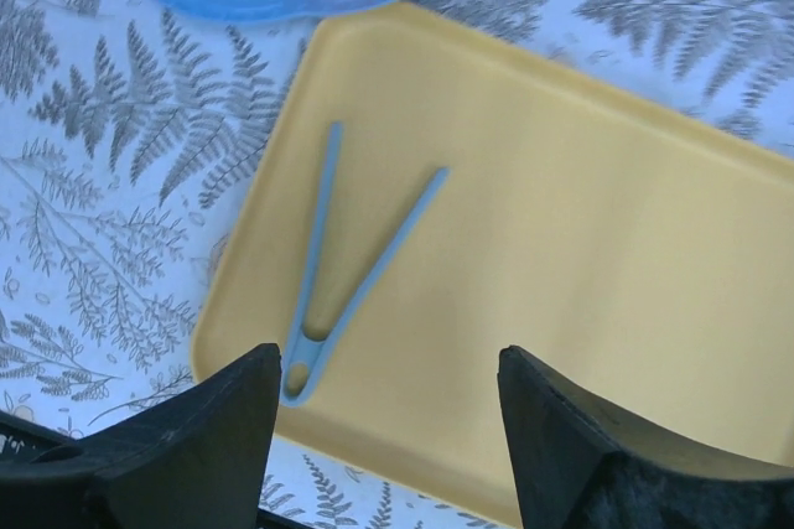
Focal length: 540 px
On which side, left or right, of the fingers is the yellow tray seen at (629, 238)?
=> Right
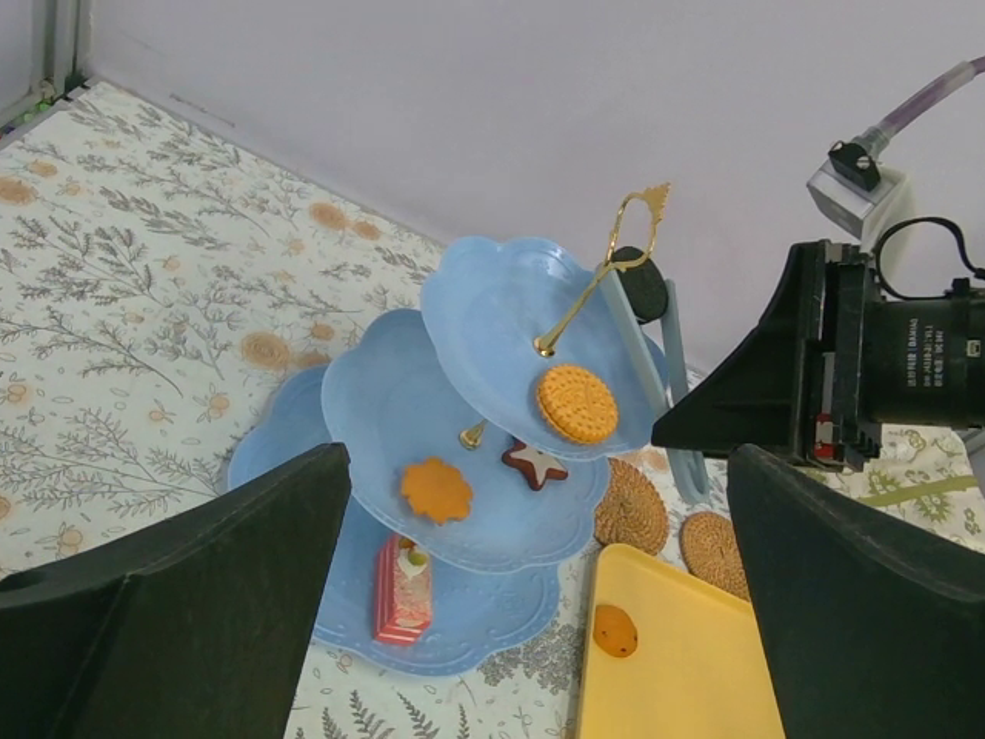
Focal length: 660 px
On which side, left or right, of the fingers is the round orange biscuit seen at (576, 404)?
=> Right
